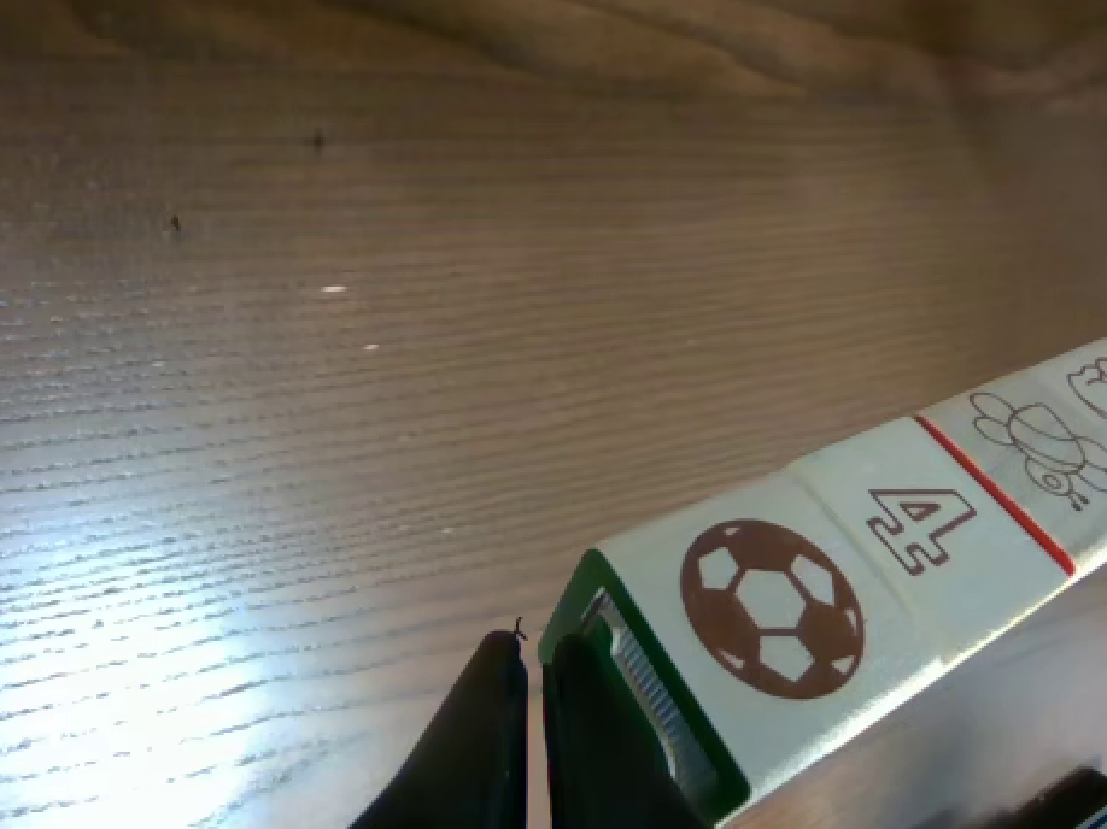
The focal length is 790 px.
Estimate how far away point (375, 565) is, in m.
0.217
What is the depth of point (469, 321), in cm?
21.6
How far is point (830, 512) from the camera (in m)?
0.095
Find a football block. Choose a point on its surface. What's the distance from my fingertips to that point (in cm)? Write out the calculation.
Where the fingertips would meet: at (532, 673), depth ≈ 9.5 cm
Football block: at (804, 596), depth ≈ 8.5 cm
Ahead = object depth − fingertip depth = 8.5 − 9.5 = -1.0 cm
Right of the fingertips ≈ 3.0 cm
Down from the fingertips ≈ -1.2 cm
Total distance = √(ahead² + right² + down²) = √((-1.0)² + 3.0² + (-1.2)²) = 3.4 cm
